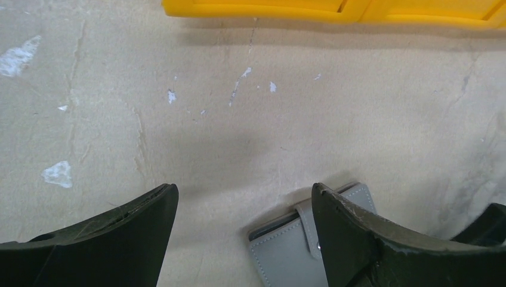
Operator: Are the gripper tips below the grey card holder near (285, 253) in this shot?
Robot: nope
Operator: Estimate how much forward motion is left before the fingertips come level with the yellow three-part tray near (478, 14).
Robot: 110mm
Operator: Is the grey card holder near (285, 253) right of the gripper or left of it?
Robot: right
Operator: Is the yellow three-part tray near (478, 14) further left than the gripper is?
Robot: nope
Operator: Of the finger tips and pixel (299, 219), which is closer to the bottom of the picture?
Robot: pixel (299, 219)
